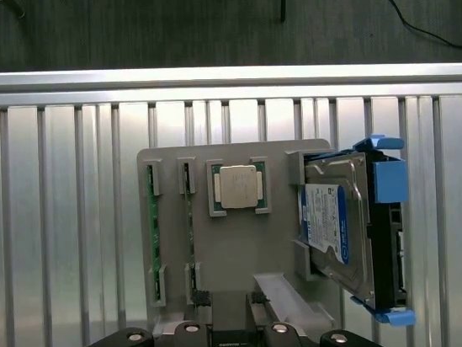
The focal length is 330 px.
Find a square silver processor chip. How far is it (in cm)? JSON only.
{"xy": [239, 192], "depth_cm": 34.0}
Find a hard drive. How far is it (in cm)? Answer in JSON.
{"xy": [353, 192], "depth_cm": 22.6}
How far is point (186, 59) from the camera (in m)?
1.221
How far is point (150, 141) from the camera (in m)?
0.361
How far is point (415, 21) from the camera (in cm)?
128.7
